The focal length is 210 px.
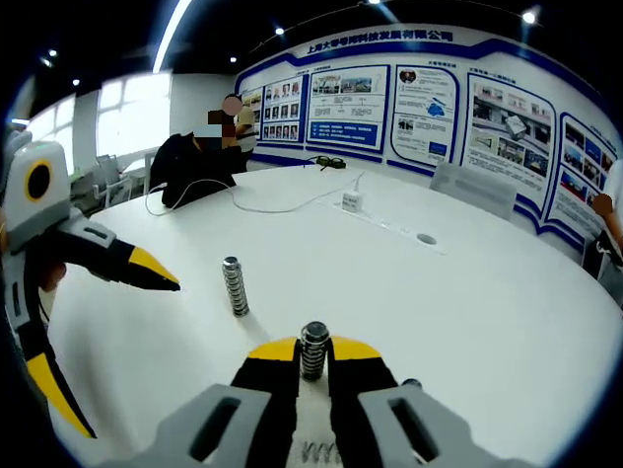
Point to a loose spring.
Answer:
(321, 453)

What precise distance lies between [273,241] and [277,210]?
12.4 cm

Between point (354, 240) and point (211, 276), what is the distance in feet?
0.70

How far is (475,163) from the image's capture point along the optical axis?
1363 millimetres

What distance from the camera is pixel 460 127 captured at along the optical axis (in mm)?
1345

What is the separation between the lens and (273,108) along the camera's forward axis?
299.3cm

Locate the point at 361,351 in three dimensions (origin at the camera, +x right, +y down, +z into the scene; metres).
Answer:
(0.023, 0.053, 0.082)

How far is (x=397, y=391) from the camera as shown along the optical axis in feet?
0.16

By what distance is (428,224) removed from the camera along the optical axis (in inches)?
16.20

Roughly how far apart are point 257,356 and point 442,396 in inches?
5.69

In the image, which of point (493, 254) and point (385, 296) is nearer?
point (385, 296)

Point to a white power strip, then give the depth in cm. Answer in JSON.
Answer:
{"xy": [390, 221], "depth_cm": 40.2}

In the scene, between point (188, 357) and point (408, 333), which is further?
point (408, 333)

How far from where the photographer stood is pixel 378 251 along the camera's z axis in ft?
0.96

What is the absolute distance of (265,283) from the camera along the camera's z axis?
0.708 ft

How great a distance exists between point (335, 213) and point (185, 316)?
328 millimetres

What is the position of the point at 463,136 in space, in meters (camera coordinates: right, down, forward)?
(1.381, -0.903, 1.358)

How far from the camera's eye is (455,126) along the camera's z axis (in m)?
1.38

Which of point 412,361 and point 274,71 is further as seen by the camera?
point 274,71
